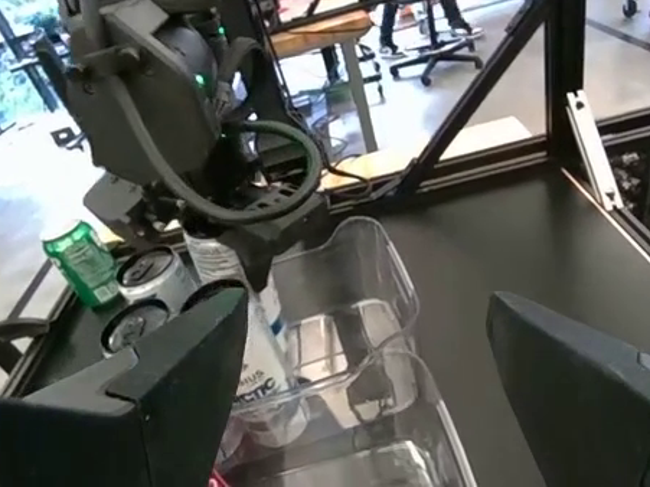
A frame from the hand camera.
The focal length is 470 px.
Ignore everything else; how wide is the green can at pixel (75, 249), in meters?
0.063m
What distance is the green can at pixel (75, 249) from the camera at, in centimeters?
61.0cm
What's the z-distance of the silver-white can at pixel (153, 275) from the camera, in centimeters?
40.4cm
